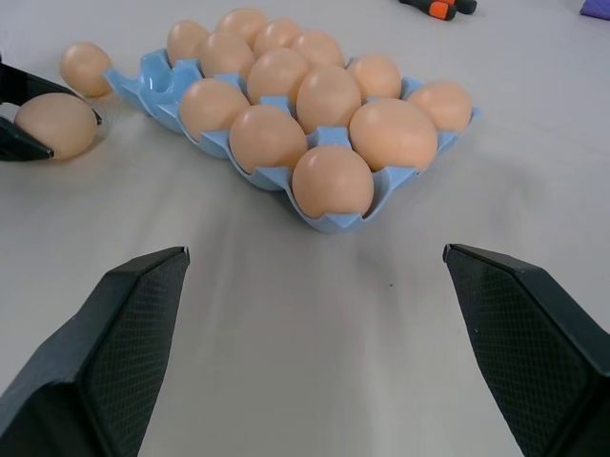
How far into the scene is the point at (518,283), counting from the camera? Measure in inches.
about 2.8 inches
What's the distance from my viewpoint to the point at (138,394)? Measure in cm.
about 6.9 centimetres
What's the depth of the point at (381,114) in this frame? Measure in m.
about 0.206 metres
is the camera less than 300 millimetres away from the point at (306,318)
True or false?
true
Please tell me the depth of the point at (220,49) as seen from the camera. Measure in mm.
about 266 millimetres
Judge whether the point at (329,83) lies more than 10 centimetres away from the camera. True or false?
true
